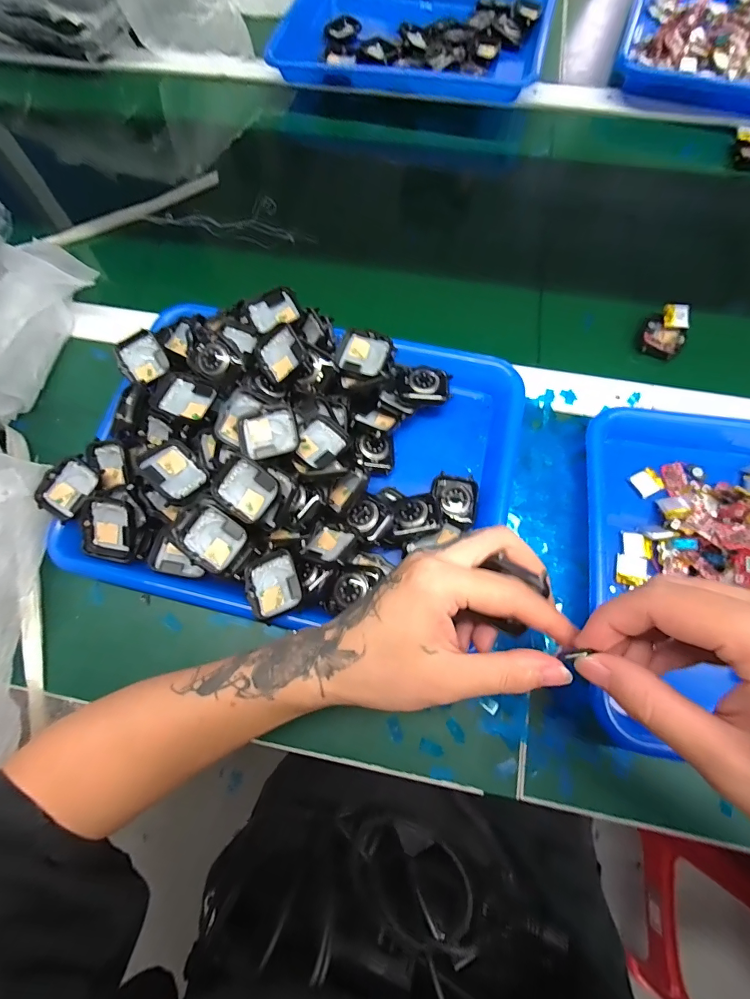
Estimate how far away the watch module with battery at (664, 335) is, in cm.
38.1
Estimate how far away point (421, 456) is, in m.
0.289
